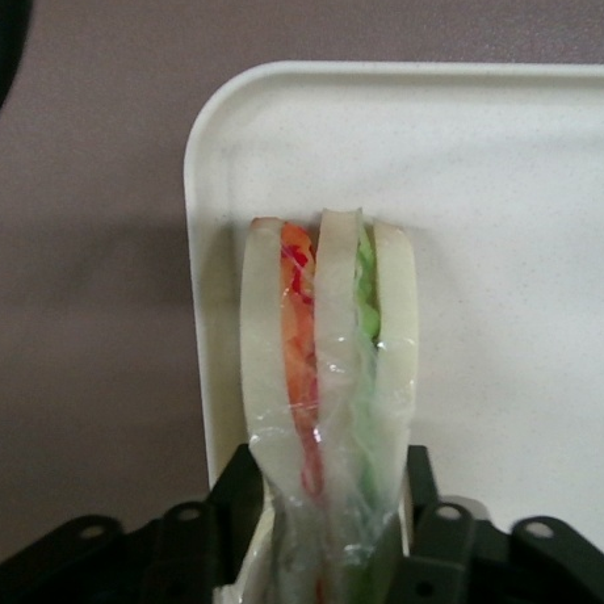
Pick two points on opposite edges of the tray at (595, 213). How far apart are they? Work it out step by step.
Actual size ≈ 15.5 cm
Edges: (487, 66), (487, 507)
Size in pixels = 507 − 66 = 441 px
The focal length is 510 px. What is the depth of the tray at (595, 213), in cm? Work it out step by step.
Distance = focal length × actual size / size in pixels = 510 × 15.5 / 441 = 17.9 cm
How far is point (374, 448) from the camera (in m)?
0.13
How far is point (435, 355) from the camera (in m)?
0.18
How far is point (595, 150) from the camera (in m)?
0.16
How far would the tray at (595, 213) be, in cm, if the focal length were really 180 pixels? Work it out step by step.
Distance = focal length × actual size / size in pixels = 180 × 15.5 / 441 = 6.3 cm
